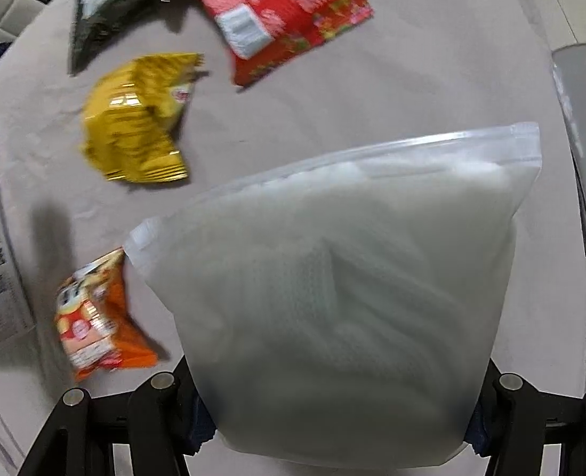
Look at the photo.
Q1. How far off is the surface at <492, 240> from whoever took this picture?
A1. It's about 5.7 centimetres away.

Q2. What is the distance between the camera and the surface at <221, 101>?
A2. Roughly 15.9 centimetres.

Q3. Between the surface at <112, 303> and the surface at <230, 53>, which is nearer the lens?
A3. I'd say the surface at <230, 53>.

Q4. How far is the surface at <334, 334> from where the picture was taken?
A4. I'd estimate 6.8 centimetres.

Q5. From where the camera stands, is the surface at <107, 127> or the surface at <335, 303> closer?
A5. It's the surface at <335, 303>.

